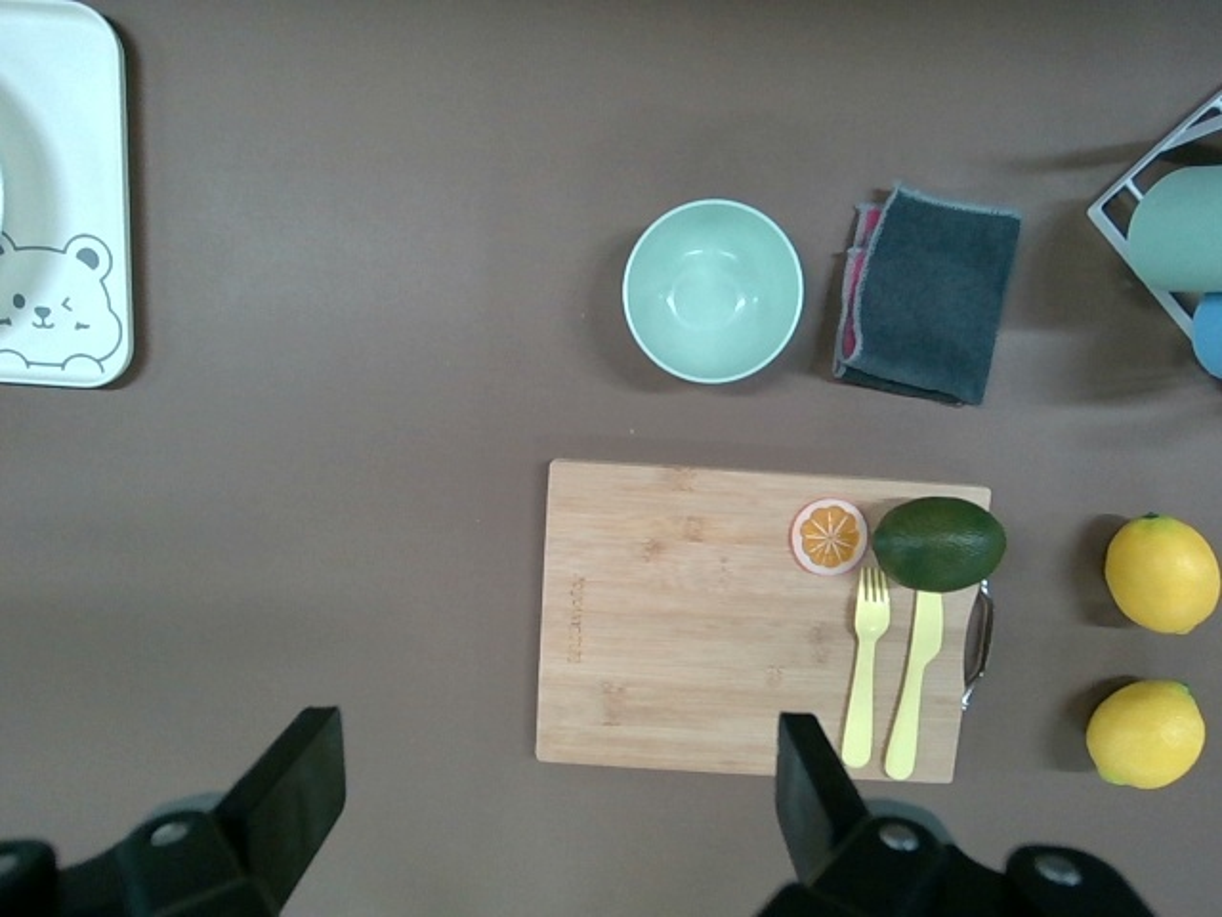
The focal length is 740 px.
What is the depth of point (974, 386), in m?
0.530
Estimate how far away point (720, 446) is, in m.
0.557
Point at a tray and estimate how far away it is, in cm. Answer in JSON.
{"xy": [65, 258], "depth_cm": 54.1}
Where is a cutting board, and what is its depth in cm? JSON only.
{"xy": [690, 631], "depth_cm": 56.1}
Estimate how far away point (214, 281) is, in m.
0.546
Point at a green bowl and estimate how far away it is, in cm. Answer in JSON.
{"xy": [715, 272], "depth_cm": 52.5}
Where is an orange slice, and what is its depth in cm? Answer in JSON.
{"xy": [829, 539], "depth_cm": 54.6}
